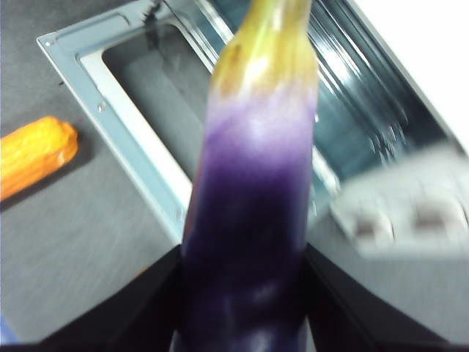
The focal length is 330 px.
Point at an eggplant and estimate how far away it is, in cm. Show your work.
Pixel: (253, 220)
Edge pixels: (197, 172), (310, 180)
Apparent size = sqrt((310 - 197)^2 + (180 - 172)^2) = 113 px
Actual size: about 3.8 cm
Depth = focal length * actual size / apparent size = 330 * 3.8 / 113 = 11.1 cm
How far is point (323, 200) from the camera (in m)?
0.370
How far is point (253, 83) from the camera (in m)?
0.103
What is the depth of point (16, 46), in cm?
33.6
